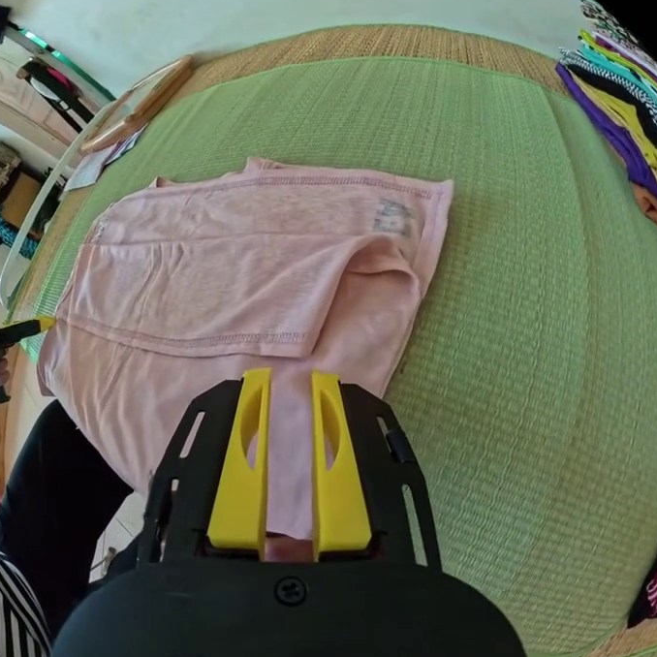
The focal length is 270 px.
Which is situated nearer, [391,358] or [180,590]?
[180,590]

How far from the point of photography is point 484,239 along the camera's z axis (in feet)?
0.87

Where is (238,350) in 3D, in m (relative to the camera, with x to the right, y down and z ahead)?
(-0.094, 0.021, 0.274)

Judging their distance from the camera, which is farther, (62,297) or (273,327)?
(62,297)

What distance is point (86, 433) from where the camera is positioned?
30.3 centimetres

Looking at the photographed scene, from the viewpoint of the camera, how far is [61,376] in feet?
1.18

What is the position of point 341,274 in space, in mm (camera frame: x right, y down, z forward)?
(13, -53, 269)

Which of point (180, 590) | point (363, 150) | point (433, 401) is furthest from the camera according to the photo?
point (363, 150)

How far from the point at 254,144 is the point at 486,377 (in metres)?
0.49

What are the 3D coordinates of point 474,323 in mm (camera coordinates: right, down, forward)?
(137, -9, 241)

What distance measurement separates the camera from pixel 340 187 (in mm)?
319

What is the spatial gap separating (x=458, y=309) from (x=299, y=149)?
330 millimetres

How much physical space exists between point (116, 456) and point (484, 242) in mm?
530

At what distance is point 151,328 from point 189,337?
0.08m

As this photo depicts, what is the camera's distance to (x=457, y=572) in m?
0.16

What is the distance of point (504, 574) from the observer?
0.495 feet

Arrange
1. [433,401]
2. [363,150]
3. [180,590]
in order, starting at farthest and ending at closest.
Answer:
[363,150] > [433,401] > [180,590]

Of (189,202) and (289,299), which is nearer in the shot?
(289,299)

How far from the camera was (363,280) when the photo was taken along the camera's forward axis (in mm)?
268

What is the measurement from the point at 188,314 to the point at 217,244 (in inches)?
4.05

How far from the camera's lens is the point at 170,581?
32mm

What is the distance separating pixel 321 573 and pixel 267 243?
0.32m

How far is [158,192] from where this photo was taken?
17.68 inches
